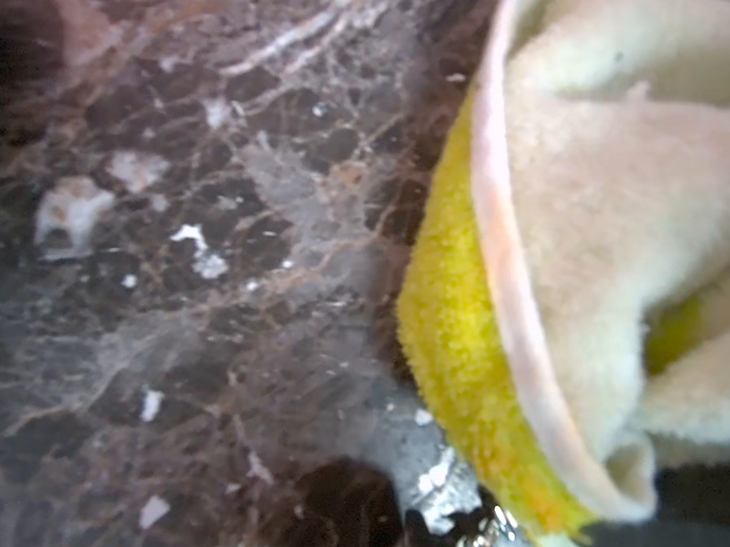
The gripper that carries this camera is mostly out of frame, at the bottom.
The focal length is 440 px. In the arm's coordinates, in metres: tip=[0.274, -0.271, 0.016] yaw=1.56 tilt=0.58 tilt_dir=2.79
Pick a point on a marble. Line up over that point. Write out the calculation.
Marble: at (72, 374)
Where the gripper would land: (379, 525)
Gap right in the picture: about -0.063 m
Gap up in the picture: about 0.033 m
Picture right, in the arm's axes = (cos(yaw), sin(yaw)) = (cos(1.56), sin(1.56)) = (0.011, 1.000)
Picture up, in the arm's axes = (-sin(yaw), cos(yaw)) = (-1.000, 0.011)
Move = gap right * picture right + gap up * picture up = -0.063 * (0.011, 1.000) + 0.033 * (-1.000, 0.011) = (-0.034, -0.063) m
New position = tip + move = (0.274, -0.271) + (-0.034, -0.063) = (0.240, -0.334) m
Length of the move = sqrt((-0.034)^2 + (-0.063)^2) = 0.072 m
Lined up before the move (within 0.02 m)? 0.072 >= 0.02, so no
